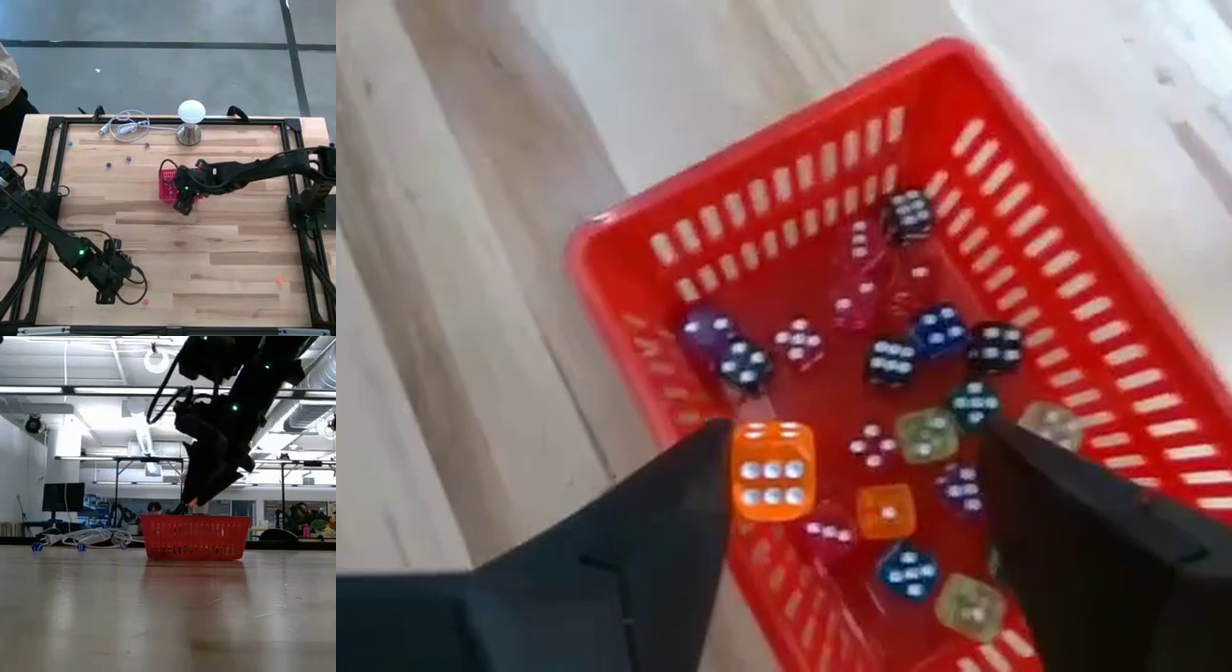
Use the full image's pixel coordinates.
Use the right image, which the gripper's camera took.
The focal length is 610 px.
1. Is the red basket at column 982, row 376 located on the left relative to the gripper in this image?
no
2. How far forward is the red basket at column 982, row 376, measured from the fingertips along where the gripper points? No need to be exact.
Looks like 7cm.
